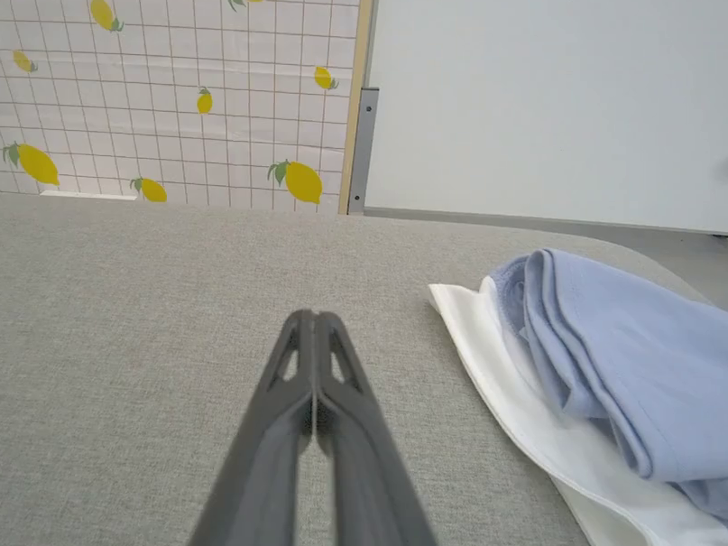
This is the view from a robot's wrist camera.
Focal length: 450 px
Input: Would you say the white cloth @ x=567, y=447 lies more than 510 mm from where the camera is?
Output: No.
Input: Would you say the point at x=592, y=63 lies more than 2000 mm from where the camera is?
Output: No.
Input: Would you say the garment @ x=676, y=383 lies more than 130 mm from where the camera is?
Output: Yes.
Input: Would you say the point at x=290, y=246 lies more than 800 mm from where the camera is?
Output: No.
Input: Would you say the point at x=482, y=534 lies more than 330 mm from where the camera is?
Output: No.
